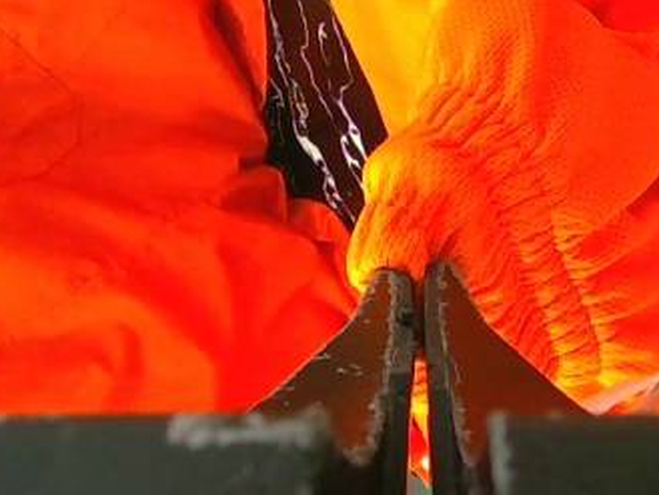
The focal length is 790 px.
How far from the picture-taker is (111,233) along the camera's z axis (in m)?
0.493

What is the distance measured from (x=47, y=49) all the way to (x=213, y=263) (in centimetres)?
16.2

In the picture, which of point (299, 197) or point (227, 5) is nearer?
point (227, 5)

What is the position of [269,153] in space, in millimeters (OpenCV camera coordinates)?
(-43, -70, 581)

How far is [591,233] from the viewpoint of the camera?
0.180 metres

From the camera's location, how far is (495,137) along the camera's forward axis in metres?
0.165

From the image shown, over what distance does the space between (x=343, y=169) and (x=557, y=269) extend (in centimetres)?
35.8

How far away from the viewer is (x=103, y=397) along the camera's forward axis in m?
0.496

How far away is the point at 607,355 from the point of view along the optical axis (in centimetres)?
19.0

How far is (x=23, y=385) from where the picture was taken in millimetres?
475

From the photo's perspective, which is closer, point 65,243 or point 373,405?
point 373,405

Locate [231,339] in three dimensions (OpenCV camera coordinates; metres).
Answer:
(-0.062, 0.059, 0.530)

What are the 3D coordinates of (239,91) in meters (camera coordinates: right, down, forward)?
(-0.061, -0.107, 0.540)

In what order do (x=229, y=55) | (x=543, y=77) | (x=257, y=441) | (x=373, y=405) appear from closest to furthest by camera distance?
(x=257, y=441)
(x=373, y=405)
(x=543, y=77)
(x=229, y=55)

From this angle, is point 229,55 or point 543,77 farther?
point 229,55

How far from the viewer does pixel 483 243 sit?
0.528 feet

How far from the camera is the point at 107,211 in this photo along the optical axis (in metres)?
0.495

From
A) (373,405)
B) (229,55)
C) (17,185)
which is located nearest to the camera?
(373,405)

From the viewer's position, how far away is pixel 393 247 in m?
0.145

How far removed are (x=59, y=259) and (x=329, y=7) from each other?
0.213 metres

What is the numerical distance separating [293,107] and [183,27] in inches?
3.48

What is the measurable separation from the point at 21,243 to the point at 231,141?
149 mm

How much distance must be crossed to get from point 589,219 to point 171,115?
38.9 centimetres
